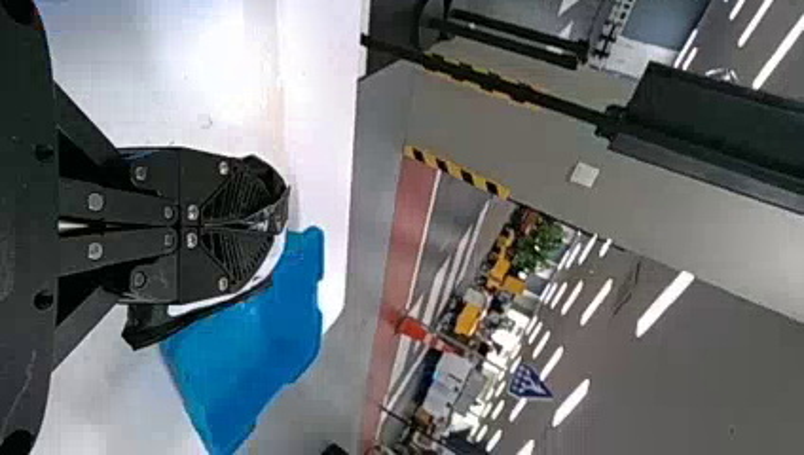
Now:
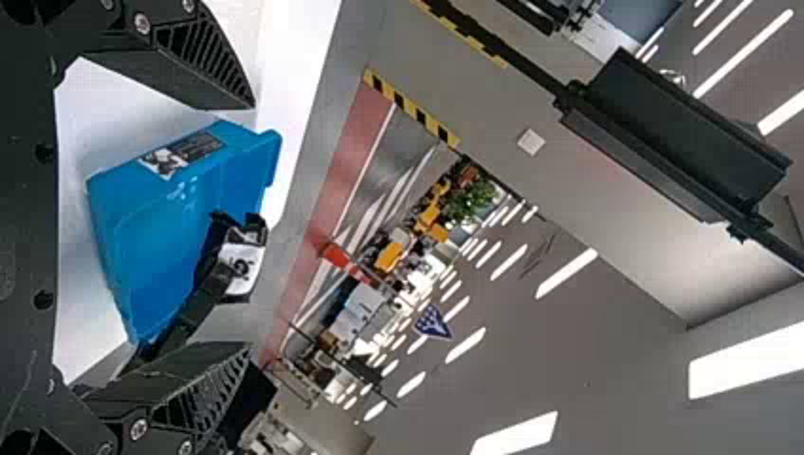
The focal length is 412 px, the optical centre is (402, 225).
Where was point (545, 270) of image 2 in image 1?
[639, 303]
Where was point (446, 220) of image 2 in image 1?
[518, 271]
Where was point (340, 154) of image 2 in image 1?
[397, 227]
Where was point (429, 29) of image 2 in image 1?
[458, 95]
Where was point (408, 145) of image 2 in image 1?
[462, 205]
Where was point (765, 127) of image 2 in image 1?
out of view
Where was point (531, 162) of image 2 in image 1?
[590, 194]
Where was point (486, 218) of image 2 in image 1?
[560, 261]
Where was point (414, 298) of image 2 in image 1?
[503, 359]
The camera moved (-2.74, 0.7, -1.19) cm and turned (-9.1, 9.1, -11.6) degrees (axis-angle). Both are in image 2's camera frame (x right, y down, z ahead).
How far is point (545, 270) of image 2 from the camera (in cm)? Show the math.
Match in image 1: (639, 303)
Lens distortion: small
With the camera's turn undone = (639, 303) rotated by (9.1, -9.1, 11.6) degrees = (543, 269)
Parallax in x = 543 - 545 = -2 px, too small to triangulate
Estimated depth: about 586.4 cm
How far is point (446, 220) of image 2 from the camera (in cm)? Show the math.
Match in image 1: (518, 271)
Lens distortion: small
With the camera's turn undone = (518, 271) rotated by (9.1, -9.1, 11.6) degrees = (445, 220)
Parallax in x = 445 - 446 = -1 px, too small to triangulate
Estimated depth: about 1094.9 cm
